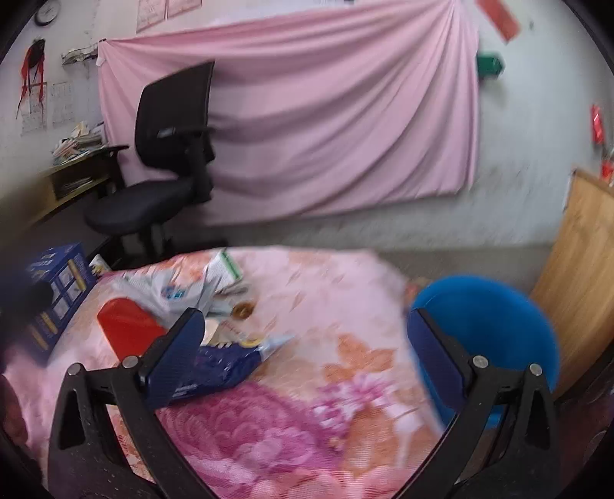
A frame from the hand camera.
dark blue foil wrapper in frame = Yes
